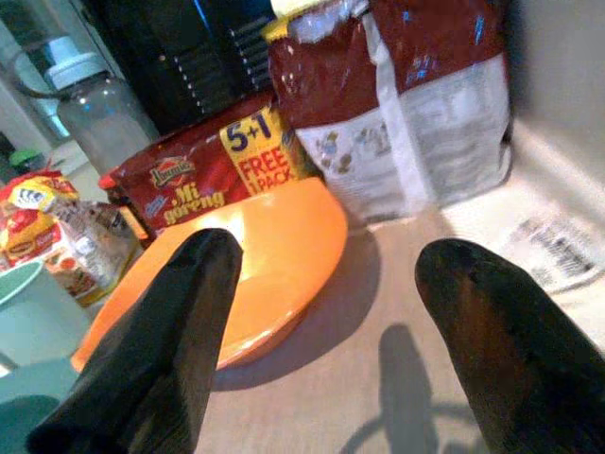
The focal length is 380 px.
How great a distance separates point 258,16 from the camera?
1.470ft

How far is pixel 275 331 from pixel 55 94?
1.425 feet

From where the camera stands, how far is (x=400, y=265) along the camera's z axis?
0.874 ft

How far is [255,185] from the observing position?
1.090ft

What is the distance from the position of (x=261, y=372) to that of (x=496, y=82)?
23.7 cm

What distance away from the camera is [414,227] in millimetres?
293

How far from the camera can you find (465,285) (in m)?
0.08

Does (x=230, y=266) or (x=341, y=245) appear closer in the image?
(x=230, y=266)

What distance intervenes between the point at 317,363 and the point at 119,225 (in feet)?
1.10

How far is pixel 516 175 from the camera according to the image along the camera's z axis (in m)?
0.28

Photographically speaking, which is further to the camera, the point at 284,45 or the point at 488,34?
the point at 284,45

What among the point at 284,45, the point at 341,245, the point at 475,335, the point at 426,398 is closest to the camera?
the point at 475,335

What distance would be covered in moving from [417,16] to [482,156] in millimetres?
105

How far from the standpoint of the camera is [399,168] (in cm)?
28.3

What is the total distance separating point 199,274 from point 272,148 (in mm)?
250

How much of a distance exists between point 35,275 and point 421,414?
0.32 meters

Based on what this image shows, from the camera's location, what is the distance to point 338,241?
9.16 inches

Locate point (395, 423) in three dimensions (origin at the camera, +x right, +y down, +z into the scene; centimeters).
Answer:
(4.3, 9.3, 17.7)

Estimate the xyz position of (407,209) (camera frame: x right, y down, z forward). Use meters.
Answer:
(0.083, -0.011, 0.299)

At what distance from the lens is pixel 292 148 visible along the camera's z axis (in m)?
0.32

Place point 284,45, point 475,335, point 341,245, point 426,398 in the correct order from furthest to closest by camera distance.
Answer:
point 284,45
point 341,245
point 426,398
point 475,335

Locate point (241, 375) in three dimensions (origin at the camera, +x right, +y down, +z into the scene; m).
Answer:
(-0.038, 0.095, 0.239)

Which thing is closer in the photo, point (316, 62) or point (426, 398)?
point (426, 398)
